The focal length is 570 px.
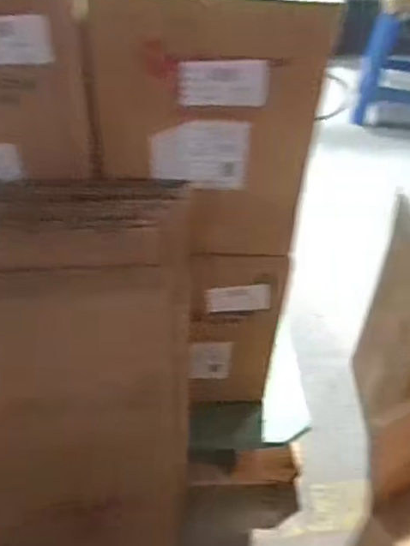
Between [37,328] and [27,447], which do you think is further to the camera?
[27,447]

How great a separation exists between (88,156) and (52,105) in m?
0.06

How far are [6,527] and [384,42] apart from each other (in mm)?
1877

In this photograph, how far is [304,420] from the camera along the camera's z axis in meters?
0.88

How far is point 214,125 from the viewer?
24.19 inches

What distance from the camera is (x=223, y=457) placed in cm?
90.6

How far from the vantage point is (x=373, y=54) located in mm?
2037

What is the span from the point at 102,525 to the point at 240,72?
0.60 meters

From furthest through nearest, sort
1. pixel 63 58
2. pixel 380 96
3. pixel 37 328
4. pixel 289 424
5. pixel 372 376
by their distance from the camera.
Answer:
pixel 380 96 > pixel 372 376 > pixel 289 424 > pixel 37 328 > pixel 63 58

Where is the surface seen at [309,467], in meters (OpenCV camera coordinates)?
(0.207, 0.386, 1.088)

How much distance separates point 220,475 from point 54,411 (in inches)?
12.18

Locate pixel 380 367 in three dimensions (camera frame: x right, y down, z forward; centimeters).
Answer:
(30.7, 16.6, 97.5)

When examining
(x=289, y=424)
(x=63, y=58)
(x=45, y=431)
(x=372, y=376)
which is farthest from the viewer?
(x=372, y=376)

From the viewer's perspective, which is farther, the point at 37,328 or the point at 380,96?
the point at 380,96

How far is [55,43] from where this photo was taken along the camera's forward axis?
0.55 m

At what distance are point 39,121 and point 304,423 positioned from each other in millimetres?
581

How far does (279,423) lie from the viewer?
0.87m

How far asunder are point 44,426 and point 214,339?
26.4 cm

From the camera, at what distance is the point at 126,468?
0.76 meters

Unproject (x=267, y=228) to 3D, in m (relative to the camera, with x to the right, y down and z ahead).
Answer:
(0.081, -0.057, 0.745)

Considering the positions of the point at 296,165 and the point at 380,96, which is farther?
the point at 380,96

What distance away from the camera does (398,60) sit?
209.4 centimetres

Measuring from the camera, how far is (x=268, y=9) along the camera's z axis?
2.021 ft
